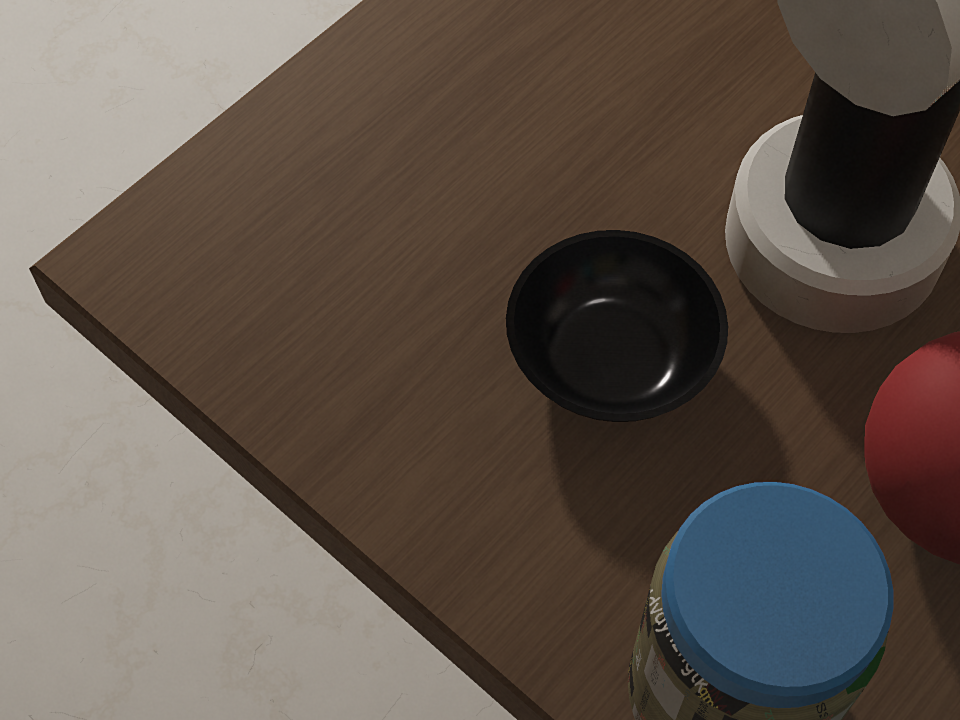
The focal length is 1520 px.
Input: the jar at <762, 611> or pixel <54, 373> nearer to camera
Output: The jar at <762, 611> is in front.
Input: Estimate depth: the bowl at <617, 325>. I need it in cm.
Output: Depth: 57.9 centimetres.
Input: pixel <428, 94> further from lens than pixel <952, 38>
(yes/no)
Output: yes
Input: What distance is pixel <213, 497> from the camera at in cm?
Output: 127.3 centimetres, roughly.
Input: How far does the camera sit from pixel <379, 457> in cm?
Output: Depth: 55.6 centimetres.
